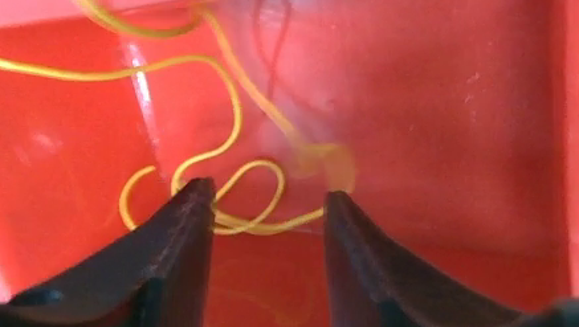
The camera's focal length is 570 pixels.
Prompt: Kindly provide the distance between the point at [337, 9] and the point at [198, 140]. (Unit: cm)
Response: 7.6 cm.

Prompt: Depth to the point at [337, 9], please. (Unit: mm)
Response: 166 mm.

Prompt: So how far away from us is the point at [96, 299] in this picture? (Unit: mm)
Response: 74 mm.

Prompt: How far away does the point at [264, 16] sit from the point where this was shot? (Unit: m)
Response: 0.177 m.

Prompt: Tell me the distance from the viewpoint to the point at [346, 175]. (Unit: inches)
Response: 7.6 in.

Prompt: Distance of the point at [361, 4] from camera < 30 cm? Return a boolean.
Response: True

